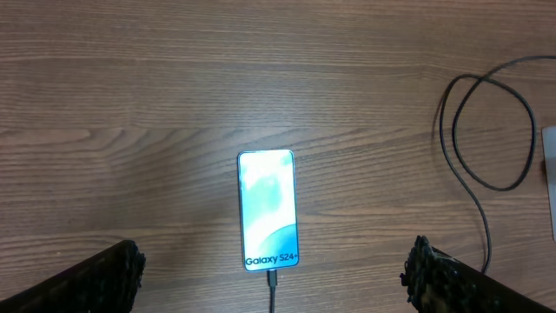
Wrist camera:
Tell me if the point at <397, 96> is farther away than the point at <36, 181>. Return a boolean. true
Which of the point at <368, 299> and the point at <44, 162> is at the greater distance from the camera? the point at <368, 299>
how far between the point at <44, 162> and the point at <419, 48>
I need it in millimetres. No need to be exact. 551 millimetres
